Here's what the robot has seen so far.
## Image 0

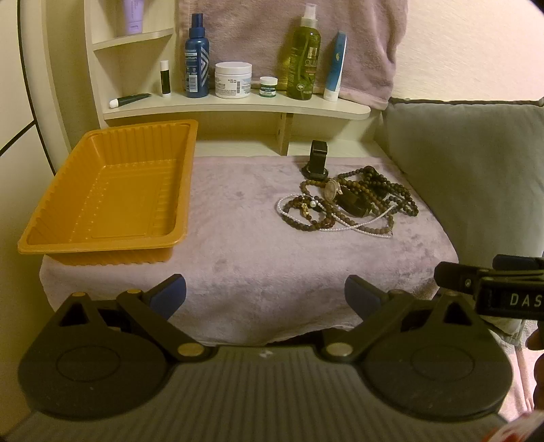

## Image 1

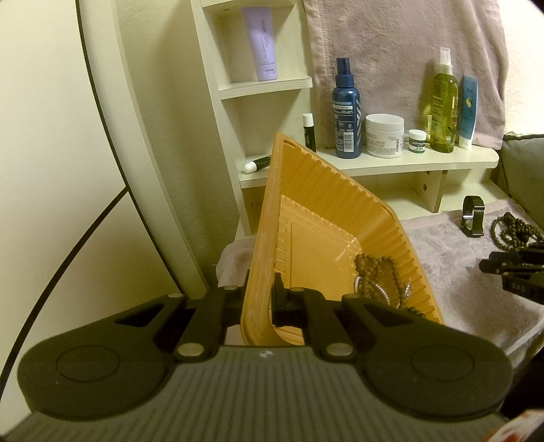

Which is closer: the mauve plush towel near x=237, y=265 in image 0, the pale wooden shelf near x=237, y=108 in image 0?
the mauve plush towel
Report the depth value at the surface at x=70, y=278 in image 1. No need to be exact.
0.29 m
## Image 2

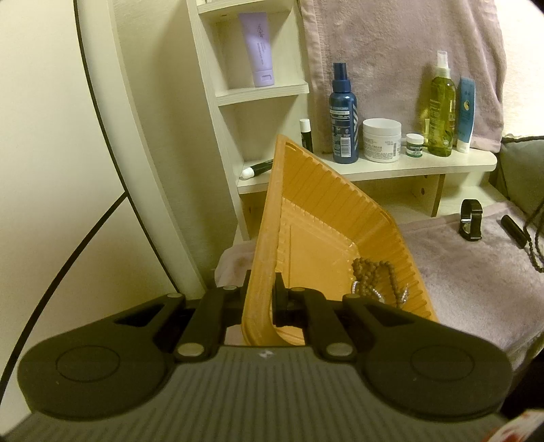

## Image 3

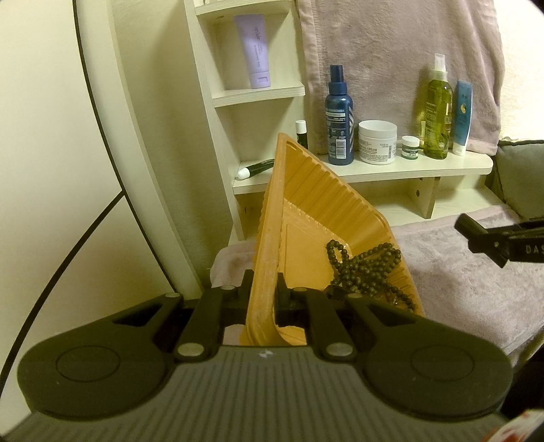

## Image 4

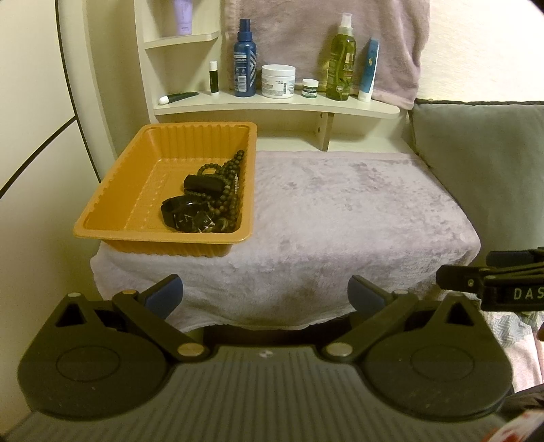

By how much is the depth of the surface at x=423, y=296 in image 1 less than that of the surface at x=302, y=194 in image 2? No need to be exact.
0.09 m
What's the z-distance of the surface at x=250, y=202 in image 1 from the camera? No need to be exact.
0.40 m
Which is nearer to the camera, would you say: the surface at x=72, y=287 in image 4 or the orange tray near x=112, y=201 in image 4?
the orange tray near x=112, y=201 in image 4
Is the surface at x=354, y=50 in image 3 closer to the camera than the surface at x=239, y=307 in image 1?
no
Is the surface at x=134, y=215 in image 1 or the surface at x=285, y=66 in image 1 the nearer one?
the surface at x=285, y=66 in image 1
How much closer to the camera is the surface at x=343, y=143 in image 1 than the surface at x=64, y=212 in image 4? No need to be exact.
0.07 m
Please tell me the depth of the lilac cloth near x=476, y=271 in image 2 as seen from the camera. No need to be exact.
0.28 m
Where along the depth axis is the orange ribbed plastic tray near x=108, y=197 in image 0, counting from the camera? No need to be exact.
0.37 m
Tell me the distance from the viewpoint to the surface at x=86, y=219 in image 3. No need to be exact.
0.35 m
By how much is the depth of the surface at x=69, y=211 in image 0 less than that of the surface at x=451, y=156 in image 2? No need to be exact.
0.07 m
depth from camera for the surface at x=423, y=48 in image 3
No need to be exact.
0.30 m
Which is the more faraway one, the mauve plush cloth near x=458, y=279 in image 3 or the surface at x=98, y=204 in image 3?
the surface at x=98, y=204 in image 3
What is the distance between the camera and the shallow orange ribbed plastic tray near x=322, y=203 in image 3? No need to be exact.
0.35 m
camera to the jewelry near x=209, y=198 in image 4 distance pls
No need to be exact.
0.35 m
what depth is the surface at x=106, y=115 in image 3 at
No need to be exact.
0.37 m
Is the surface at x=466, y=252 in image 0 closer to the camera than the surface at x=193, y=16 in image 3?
no
